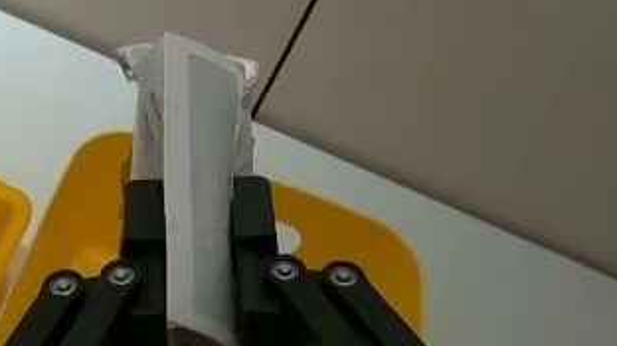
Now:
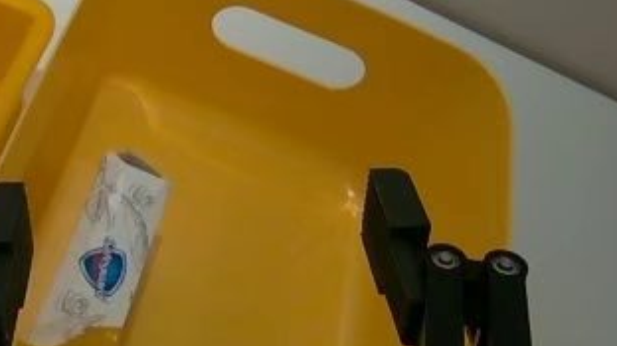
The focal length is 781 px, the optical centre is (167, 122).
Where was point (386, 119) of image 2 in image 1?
hidden
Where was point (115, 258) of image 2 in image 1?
out of view
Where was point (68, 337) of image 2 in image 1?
out of view
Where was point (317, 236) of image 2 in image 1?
out of view
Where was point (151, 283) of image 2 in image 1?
out of view
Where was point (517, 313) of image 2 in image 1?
on the gripper
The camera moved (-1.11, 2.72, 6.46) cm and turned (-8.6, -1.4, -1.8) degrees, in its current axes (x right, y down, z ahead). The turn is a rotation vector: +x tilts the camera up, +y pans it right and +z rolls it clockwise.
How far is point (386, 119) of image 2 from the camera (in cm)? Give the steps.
Same point in image 1: hidden, so can't triangulate
Depth ~ 39.9 cm
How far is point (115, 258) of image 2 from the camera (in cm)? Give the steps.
Same point in image 1: out of view, so can't triangulate
Depth ~ 37.8 cm
